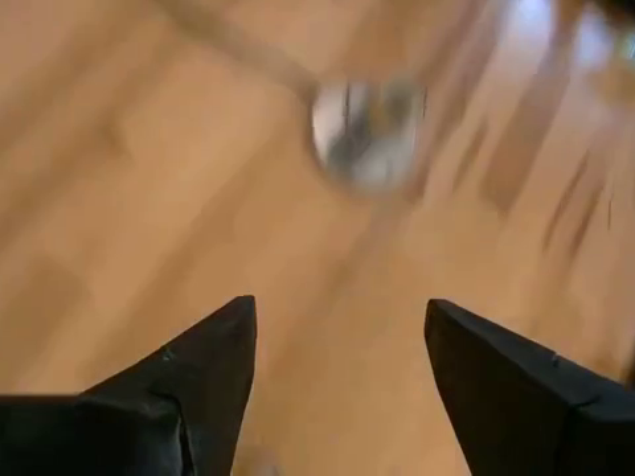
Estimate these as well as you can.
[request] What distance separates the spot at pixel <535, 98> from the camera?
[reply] around 53.4 cm
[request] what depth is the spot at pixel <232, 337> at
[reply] around 8.1 cm
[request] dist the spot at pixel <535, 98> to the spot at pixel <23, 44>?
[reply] around 54.2 cm
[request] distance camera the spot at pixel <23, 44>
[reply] around 33.7 cm
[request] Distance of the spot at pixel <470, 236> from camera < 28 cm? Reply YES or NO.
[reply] NO
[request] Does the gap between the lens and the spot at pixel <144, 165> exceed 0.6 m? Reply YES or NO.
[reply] NO
